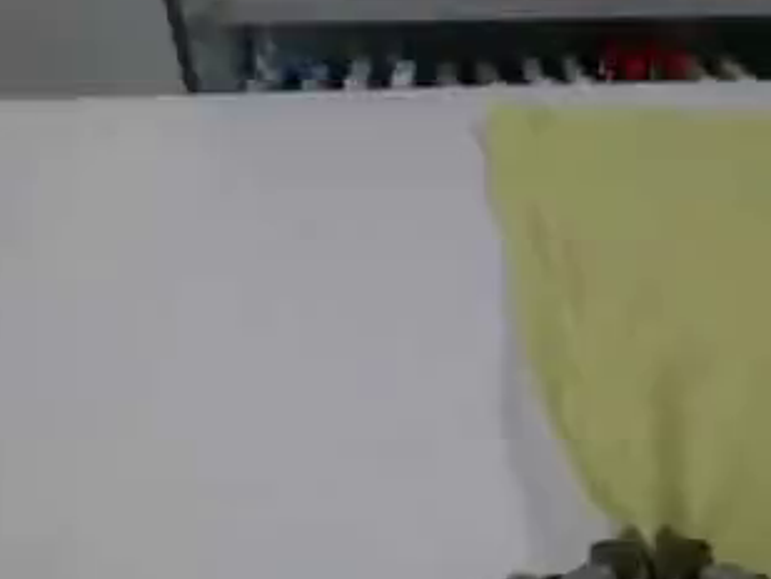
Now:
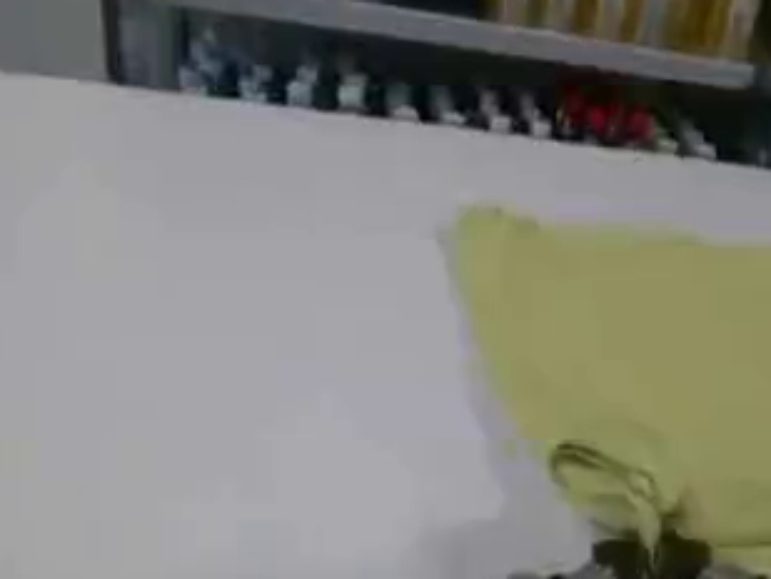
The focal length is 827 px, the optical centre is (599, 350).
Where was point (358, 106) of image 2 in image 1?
[407, 87]
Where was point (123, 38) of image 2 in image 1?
[196, 63]
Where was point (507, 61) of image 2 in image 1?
[545, 27]
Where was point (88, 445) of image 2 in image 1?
[225, 357]
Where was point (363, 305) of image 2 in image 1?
[423, 237]
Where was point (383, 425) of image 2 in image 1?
[447, 322]
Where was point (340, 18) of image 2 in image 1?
[383, 10]
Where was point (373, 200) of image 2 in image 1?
[424, 156]
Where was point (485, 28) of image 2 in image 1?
out of view
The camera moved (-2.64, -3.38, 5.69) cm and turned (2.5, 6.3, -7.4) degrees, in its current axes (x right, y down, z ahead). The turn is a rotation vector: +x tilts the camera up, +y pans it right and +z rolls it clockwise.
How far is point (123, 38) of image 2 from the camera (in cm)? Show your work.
Same point in image 1: (196, 63)
Lens distortion: small
With the camera's turn undone = (196, 63) rotated by (-2.5, -6.3, 7.4) degrees = (126, 30)
Disparity in y = 30 − 38 = -8 px, too small to triangulate
Depth ≈ 101.7 cm
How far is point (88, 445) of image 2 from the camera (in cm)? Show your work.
Same point in image 1: (225, 357)
Lens distortion: small
With the camera's turn undone = (225, 357) rotated by (-2.5, -6.3, 7.4) degrees = (109, 337)
Disparity in y = 337 − 445 = -108 px
Pixels from centre = 337 − 350 = -13 px
Depth = (focal length × move down − pixels from centre × move ahead) ÷ disparity = (827 × (-3.38) − (-13) × 5.69) ÷ (-108) = (-2795.26 − (-73.97)) ÷ (-108) = -2721.29 ÷ (-108) = 25.2 cm
